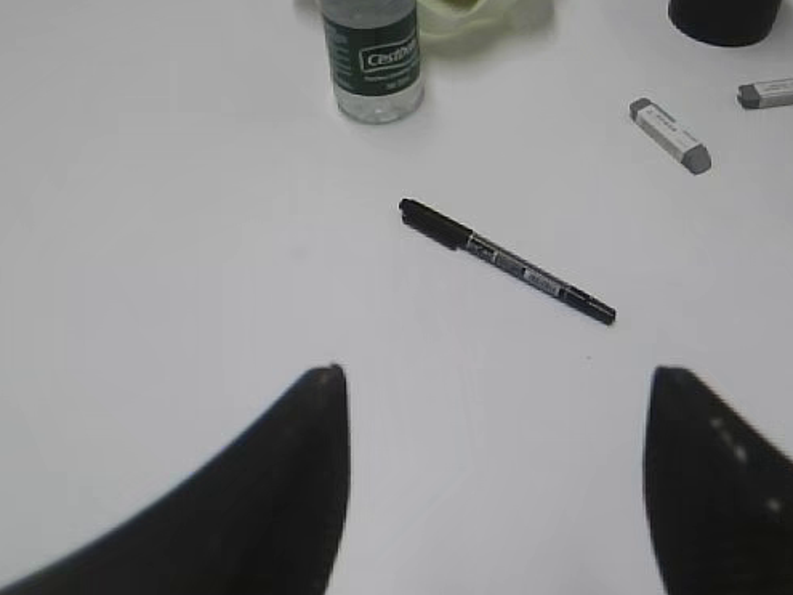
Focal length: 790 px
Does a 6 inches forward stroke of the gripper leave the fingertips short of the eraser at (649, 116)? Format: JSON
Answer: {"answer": true}
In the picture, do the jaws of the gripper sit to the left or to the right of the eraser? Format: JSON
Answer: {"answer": "left"}
